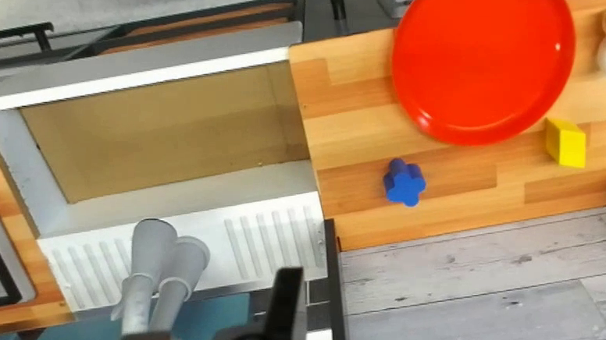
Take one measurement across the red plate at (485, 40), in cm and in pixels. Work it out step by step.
True span ≈ 17.7 cm
Edge pixels: (393, 52), (573, 52)
Span in the image = 573 - 393 = 180 px
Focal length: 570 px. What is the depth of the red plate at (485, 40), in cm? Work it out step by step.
Distance = focal length × true span / span in the image = 570 × 17.7 / 180 = 56.0 cm
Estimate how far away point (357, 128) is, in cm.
59.9
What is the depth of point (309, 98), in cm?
58.2
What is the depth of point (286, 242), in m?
0.656
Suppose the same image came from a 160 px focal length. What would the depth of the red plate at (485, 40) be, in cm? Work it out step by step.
Distance = focal length × true span / span in the image = 160 × 17.7 / 180 = 15.7 cm
